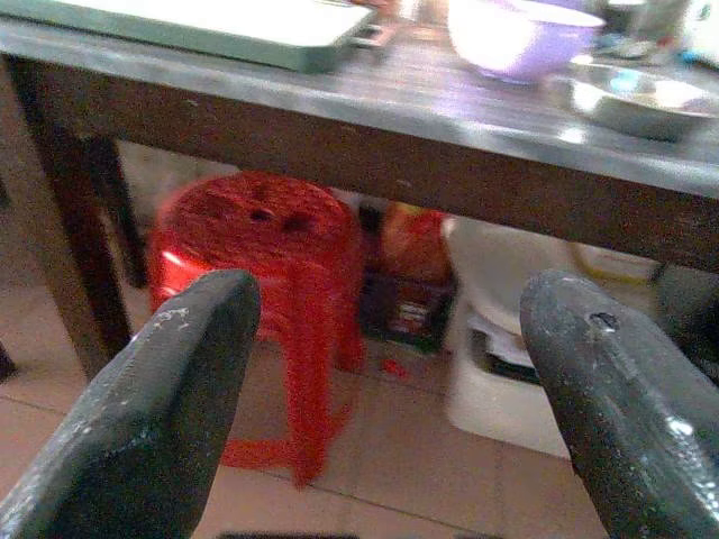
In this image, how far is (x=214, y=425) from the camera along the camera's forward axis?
0.073 m

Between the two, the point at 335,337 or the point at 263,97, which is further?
the point at 335,337

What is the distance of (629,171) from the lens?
336 millimetres

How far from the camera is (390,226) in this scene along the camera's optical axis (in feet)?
3.285

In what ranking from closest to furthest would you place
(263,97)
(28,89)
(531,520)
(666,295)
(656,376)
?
(656,376), (263,97), (28,89), (531,520), (666,295)

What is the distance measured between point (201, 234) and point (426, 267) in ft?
1.744

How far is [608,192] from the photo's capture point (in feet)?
1.209

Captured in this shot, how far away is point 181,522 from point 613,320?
0.074 m

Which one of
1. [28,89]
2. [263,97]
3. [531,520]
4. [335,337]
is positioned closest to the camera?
[263,97]

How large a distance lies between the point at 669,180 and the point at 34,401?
108.6 cm

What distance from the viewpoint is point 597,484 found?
7.0 centimetres

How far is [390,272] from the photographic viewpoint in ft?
3.378

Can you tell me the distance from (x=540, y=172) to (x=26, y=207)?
55.0 centimetres

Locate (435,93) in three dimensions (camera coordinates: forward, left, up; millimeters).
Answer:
(395, -62, 150)

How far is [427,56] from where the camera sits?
50.3cm

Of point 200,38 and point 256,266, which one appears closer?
point 200,38

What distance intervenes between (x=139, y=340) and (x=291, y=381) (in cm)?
62.8

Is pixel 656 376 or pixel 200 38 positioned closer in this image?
pixel 656 376

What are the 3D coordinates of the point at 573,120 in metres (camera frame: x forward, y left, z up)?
(0.384, -0.177, 0.123)

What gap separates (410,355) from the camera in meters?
1.111

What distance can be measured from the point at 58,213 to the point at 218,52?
29.0 cm

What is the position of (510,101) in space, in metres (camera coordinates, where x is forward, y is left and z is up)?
(0.406, -0.131, 0.147)

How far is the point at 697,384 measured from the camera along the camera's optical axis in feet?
0.200
